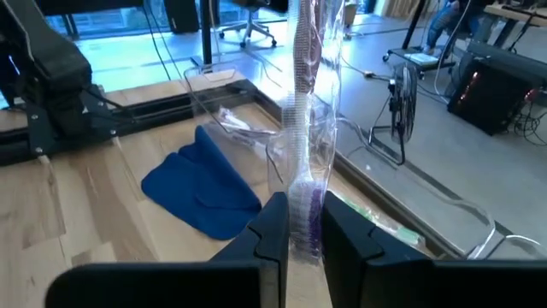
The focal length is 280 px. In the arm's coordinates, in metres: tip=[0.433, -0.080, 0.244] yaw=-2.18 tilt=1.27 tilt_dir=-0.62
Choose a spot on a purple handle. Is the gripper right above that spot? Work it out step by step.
Purple handle: pixel (306, 218)
Spot straight below the gripper: (306, 200)
Offset right in the picture ≈ -0.001 m
Offset up in the picture ≈ -0.012 m
Picture right, in the arm's axes = (cos(yaw), sin(yaw)) = (cos(-2.18), sin(-2.18)) = (-0.572, -0.820)
Picture up, in the arm's axes = (-sin(yaw), cos(yaw)) = (0.820, -0.572)
Move = offset right × picture right + offset up × picture up = -0.001 × (-0.572, -0.820) + (-0.012) × (0.820, -0.572) = (-0.009, 0.008) m
Goal = tip + move = (0.433, -0.080) + (-0.009, 0.008) = (0.424, -0.072) m
Length of the move = √((-0.009)² + 0.008²) = 0.012 m
Lined up (within 0.02 m)? 0.012 < 0.02, so yes
